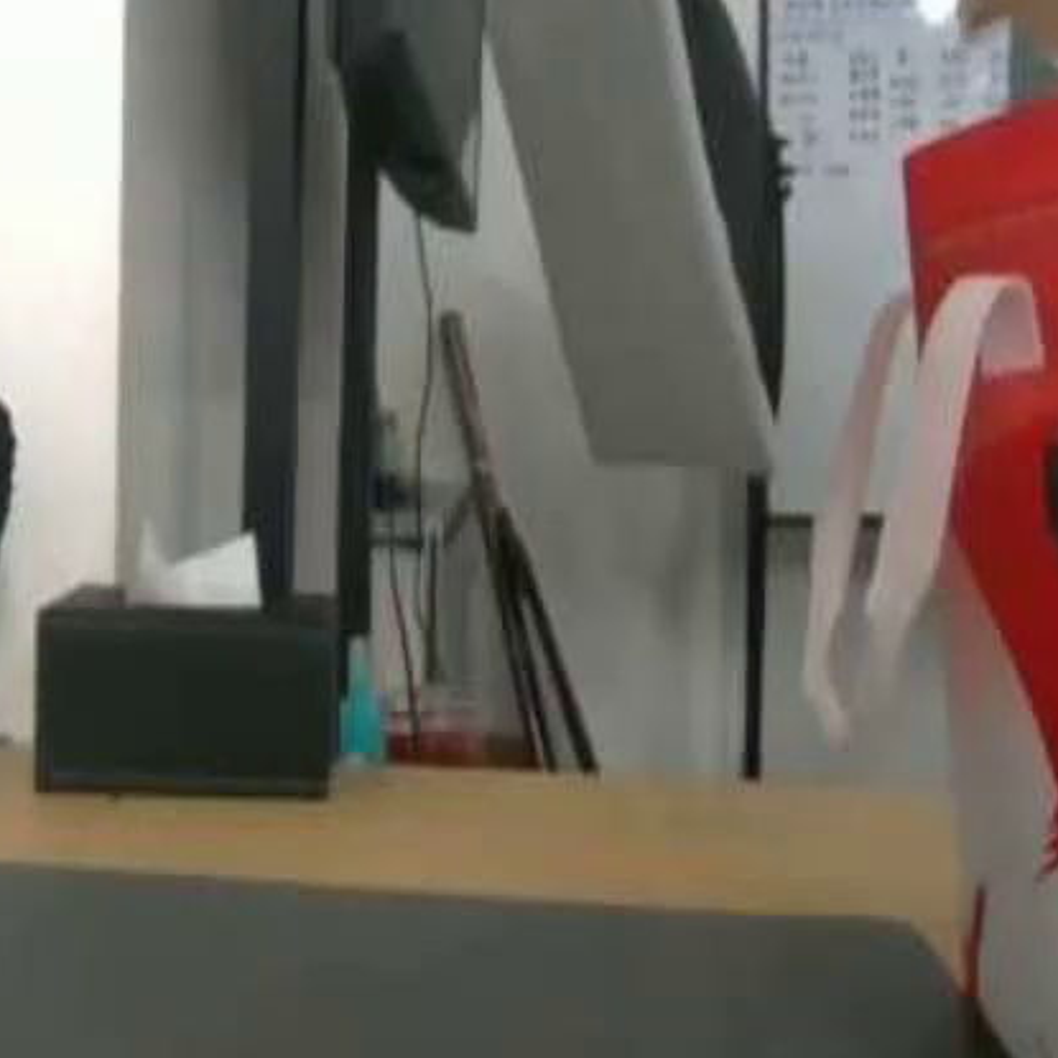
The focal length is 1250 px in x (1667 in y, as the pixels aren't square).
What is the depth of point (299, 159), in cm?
110.4
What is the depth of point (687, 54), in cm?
177.3
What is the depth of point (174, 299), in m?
1.064
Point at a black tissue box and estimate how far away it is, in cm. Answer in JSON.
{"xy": [161, 697], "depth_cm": 84.7}
